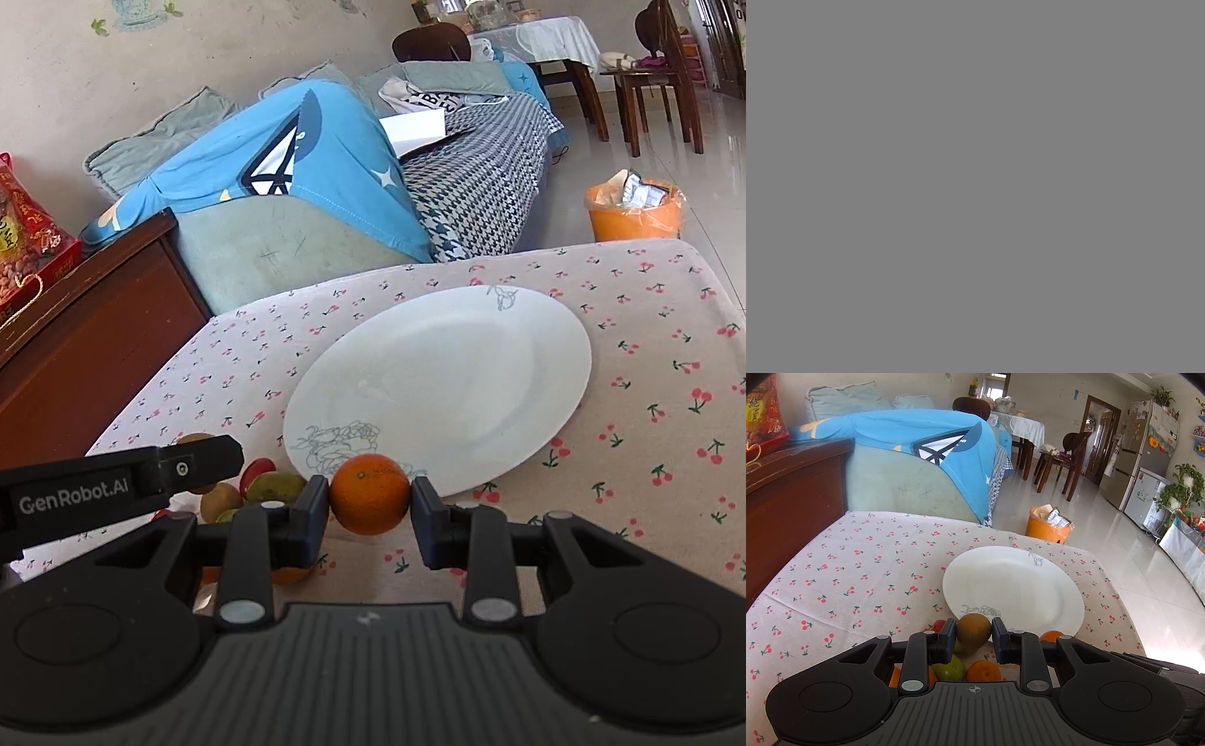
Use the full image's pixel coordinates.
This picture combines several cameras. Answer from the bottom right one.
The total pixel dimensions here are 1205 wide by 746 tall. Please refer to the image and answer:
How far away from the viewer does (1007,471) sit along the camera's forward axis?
5.774 ft

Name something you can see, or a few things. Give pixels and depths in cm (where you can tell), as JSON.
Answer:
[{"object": "cherry-print cloth", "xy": [861, 574], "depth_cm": 27.6}, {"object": "green pear", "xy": [949, 668]}, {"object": "wooden cabinet", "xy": [789, 494]}, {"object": "sofa", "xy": [918, 488], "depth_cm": 39.4}, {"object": "orange bin", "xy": [1048, 524], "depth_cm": 76.4}, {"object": "red fruit", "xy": [938, 625]}]

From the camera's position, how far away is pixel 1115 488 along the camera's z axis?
2555mm

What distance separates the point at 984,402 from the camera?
1527 millimetres

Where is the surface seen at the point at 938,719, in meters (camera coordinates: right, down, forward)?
(-0.010, 0.039, 0.047)

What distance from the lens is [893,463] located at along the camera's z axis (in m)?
0.37

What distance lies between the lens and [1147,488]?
180.8 centimetres

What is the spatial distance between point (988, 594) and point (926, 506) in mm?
241

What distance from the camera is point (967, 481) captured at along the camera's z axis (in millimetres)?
379

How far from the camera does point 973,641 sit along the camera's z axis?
0.14m

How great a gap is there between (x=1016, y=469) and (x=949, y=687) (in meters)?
3.12

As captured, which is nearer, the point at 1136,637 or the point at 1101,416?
the point at 1136,637

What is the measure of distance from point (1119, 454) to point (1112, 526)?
1675 millimetres

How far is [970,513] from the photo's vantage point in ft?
1.38

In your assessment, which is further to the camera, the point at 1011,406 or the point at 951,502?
the point at 1011,406

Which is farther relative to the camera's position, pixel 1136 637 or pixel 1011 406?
pixel 1011 406

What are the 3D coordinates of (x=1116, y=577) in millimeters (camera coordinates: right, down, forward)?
(832, 32, 1080)

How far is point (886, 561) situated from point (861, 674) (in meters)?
0.27
